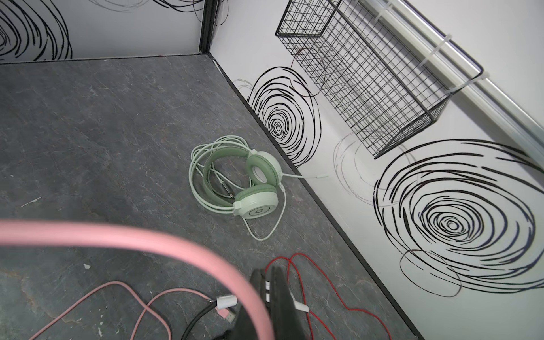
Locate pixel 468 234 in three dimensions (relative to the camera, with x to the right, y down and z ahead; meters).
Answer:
(0.424, 0.130, 0.397)

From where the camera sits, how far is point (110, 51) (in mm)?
585

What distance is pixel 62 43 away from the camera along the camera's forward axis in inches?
19.86

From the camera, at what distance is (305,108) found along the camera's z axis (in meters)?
0.575

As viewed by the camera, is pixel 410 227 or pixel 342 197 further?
pixel 342 197

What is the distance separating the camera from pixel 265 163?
461mm

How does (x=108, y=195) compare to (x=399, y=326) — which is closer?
(x=108, y=195)

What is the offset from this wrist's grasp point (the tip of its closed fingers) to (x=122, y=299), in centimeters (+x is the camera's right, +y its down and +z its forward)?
(-24.1, 15.7, 22.7)

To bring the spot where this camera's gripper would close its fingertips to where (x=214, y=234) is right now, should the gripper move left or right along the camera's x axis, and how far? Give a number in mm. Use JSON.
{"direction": "left", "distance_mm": 114}

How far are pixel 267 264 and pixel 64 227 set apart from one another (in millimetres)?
430

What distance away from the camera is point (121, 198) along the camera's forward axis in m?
0.390

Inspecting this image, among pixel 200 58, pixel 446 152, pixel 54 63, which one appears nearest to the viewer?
pixel 446 152

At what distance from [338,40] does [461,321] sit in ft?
2.265

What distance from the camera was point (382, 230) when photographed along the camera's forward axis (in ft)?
1.724

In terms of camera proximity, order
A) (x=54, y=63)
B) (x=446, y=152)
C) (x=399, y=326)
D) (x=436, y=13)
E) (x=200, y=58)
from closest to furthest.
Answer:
(x=436, y=13)
(x=446, y=152)
(x=54, y=63)
(x=399, y=326)
(x=200, y=58)

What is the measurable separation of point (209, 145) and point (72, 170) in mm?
278

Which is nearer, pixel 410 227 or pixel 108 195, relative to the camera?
pixel 108 195

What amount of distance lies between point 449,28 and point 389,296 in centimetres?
62.2

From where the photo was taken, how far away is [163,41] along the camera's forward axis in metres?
0.656

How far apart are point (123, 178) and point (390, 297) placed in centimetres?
76.4

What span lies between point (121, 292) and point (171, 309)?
8.8 cm

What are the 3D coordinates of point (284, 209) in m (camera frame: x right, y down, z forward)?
(0.051, 0.108, 0.528)

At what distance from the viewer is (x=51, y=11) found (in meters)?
0.452

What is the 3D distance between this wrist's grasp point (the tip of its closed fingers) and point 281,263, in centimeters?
40.5

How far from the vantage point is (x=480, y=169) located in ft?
1.156

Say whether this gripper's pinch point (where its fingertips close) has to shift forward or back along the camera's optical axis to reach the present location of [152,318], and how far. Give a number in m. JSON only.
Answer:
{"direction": "forward", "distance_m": 0.231}

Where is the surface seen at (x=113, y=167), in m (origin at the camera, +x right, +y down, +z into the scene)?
(-0.328, -0.001, 0.411)
